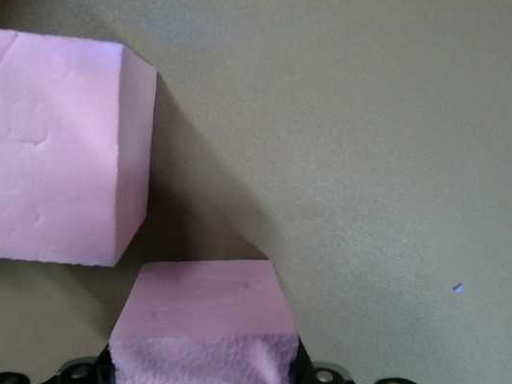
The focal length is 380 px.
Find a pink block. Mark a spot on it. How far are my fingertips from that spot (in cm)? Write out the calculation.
Where the fingertips would meet: at (209, 350), depth ≈ 16.4 cm
Pink block: at (35, 122), depth ≈ 9.9 cm
Ahead = object depth − fingertip depth = 9.9 − 16.4 = -6.5 cm
Right of the fingertips ≈ -4.2 cm
Down from the fingertips ≈ -8.5 cm
Straight-line distance = √(ahead² + right² + down²) = √((-6.5)² + (-4.2)² + (-8.5)²) = 11.5 cm
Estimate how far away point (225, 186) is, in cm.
16.8
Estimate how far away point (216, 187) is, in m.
0.17
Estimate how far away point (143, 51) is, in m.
0.15
